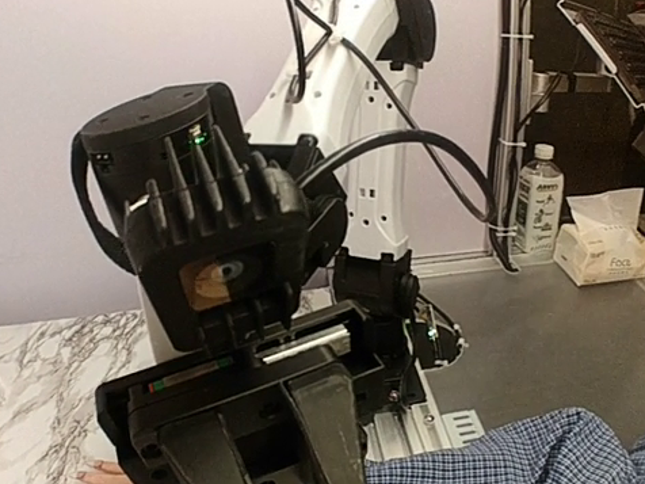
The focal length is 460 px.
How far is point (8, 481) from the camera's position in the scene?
0.384 metres

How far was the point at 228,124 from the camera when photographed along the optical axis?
0.655 feet

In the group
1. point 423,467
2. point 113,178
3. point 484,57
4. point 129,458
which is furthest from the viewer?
point 484,57

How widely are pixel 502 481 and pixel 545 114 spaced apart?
54.2cm

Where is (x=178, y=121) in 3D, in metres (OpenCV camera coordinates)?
(-0.055, -0.047, 0.167)

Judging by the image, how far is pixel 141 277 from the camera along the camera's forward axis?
0.081 metres

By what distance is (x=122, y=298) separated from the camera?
28.69 inches

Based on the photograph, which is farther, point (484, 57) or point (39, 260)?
point (39, 260)

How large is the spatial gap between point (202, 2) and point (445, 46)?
0.339 m

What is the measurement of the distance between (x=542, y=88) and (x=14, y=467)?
0.861 meters

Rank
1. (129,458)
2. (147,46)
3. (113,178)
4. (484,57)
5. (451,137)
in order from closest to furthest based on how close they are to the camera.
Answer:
(129,458) → (113,178) → (147,46) → (484,57) → (451,137)

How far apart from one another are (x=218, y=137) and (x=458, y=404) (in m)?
0.452

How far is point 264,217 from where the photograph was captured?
8.3 centimetres

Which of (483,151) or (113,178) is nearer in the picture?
(113,178)

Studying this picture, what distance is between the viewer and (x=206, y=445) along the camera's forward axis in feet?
0.383

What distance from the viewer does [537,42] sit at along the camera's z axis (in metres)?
0.574

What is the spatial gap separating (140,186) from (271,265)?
0.314ft

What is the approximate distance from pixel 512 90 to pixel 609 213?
0.799 feet

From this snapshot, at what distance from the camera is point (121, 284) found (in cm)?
71.9

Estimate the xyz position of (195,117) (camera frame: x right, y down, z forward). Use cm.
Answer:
(-5.0, -5.0, 17.3)

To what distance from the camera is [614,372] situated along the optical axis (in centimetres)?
46.8

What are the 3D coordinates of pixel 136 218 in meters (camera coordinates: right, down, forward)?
(-0.034, -0.005, 0.079)

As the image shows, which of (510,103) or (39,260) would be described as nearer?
(510,103)
